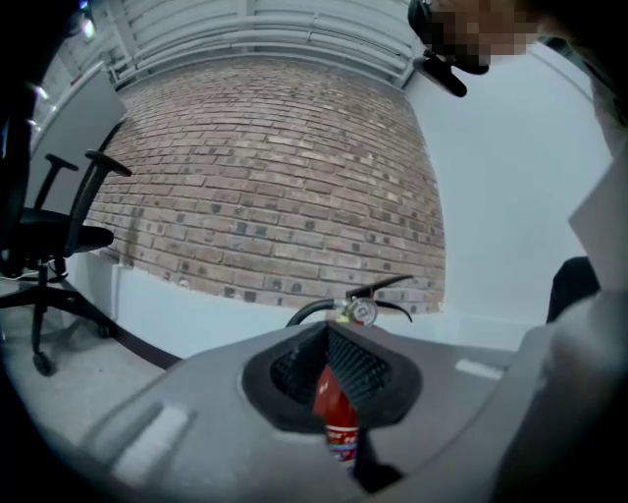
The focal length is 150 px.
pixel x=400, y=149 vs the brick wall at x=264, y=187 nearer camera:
the brick wall at x=264, y=187
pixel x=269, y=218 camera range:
51.8 centimeters
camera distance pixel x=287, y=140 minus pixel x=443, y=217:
-12.9 centimeters
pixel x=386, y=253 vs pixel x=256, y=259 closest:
pixel x=256, y=259
